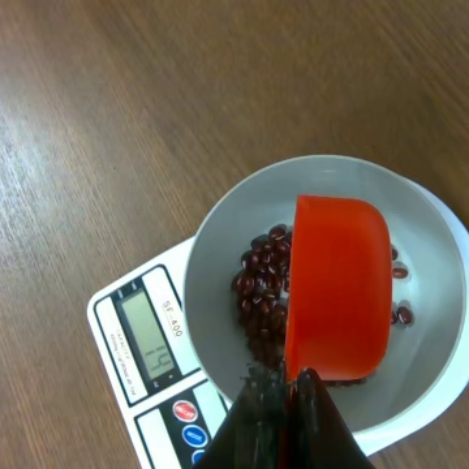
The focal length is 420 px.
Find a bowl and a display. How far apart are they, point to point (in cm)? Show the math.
Bowl: pixel (255, 207), depth ≈ 20.5 cm
Display: pixel (140, 313), depth ≈ 25.4 cm
Offset in the image plane ≈ 9.5 cm
Depth offset = 25.4 − 20.5 = 4.9 cm
Total distance = √(offset in the image plane² + depth offset²) = √(9.5² + 4.9²) = 10.7 cm
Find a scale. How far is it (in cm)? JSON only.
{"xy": [171, 403], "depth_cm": 24.0}
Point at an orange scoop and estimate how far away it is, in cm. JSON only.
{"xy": [341, 261], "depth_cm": 11.0}
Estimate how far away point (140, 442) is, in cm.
24.1
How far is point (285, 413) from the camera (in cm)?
7.7
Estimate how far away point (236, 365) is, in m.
0.192
